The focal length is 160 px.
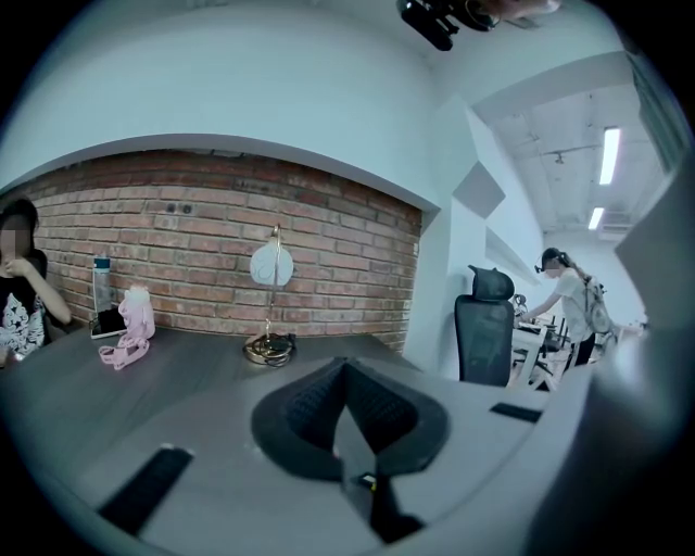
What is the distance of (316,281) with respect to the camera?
644mm

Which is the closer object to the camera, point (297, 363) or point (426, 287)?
point (297, 363)

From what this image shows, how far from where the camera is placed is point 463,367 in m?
0.543

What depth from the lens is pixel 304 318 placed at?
0.633 metres

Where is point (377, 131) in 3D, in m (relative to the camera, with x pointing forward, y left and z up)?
(0.546, -0.128, 0.609)

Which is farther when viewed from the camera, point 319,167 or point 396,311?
point 396,311

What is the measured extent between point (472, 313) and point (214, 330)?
1.035 metres

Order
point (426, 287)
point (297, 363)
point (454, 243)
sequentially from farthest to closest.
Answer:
point (426, 287) > point (454, 243) > point (297, 363)

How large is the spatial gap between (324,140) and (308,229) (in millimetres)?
330

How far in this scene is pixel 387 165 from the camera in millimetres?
576

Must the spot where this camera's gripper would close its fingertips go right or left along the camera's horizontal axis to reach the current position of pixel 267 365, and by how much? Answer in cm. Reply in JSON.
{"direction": "left", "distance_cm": 22.8}

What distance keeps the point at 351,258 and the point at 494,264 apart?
63.53 inches

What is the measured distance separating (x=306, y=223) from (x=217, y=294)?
425 millimetres

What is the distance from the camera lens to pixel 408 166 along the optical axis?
624 millimetres

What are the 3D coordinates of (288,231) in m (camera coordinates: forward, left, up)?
(0.584, 0.219, 0.172)

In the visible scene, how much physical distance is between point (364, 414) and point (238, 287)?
600 mm

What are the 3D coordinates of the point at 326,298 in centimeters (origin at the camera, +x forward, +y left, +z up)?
(66.5, 8.4, -8.4)

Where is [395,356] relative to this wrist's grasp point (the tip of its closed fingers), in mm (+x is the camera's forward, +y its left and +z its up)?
(448, -173, -240)

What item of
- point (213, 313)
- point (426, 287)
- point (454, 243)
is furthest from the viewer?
point (426, 287)

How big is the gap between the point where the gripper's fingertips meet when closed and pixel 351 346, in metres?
0.537

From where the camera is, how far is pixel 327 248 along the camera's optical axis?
65.1cm

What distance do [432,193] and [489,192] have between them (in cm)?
35.4

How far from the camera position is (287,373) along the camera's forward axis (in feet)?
1.267

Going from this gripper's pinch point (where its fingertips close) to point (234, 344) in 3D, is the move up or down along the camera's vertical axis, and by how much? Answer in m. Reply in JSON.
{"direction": "down", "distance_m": 0.170}

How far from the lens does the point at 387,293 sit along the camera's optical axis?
79.1cm

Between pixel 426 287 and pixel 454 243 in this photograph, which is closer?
pixel 454 243

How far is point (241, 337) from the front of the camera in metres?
0.524
